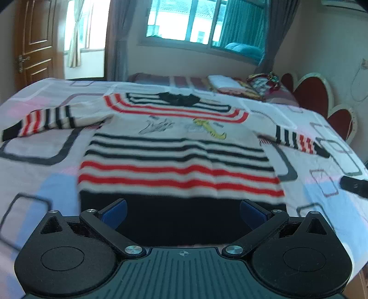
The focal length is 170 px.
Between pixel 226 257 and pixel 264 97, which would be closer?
pixel 226 257

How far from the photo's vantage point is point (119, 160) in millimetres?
339

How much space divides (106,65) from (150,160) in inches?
76.98

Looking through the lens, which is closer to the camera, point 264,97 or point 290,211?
point 290,211

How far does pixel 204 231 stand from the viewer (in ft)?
0.856

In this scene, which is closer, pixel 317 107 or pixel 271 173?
pixel 271 173

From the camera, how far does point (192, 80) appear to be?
1886 mm

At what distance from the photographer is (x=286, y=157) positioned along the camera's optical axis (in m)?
0.478

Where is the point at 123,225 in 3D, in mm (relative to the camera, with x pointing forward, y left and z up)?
(241, 94, -100)

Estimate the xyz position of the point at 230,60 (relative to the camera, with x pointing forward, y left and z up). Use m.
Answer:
(1.915, -0.595, 1.298)

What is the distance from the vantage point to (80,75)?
2818 millimetres

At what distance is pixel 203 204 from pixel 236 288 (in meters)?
0.255

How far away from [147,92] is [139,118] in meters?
0.201

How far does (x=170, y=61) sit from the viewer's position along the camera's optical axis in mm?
1854

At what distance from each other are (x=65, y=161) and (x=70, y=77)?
11.905 ft

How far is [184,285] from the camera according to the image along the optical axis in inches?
1.88

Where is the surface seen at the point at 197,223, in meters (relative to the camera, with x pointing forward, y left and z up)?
(0.270, -0.022, -0.103)

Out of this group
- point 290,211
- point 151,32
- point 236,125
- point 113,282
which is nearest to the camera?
point 113,282

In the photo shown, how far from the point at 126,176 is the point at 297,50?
2633 millimetres

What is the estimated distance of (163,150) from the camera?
1.281ft

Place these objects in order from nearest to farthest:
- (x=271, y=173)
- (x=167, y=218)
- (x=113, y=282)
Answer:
(x=113, y=282) < (x=167, y=218) < (x=271, y=173)

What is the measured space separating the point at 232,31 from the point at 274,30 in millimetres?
1346

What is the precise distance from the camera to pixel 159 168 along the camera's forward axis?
343mm
